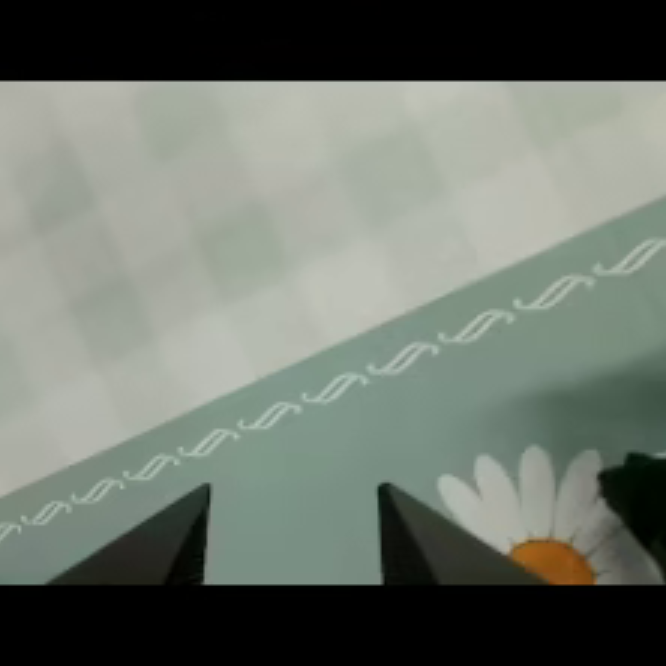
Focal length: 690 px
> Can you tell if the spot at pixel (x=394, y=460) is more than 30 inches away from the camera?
no
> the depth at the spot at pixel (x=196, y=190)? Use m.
0.357 metres
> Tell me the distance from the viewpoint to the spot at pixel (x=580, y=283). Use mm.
312 millimetres
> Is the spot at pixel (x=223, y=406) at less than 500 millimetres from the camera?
yes
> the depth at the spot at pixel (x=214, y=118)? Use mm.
356 millimetres
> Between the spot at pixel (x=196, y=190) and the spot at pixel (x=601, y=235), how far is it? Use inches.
7.7 inches
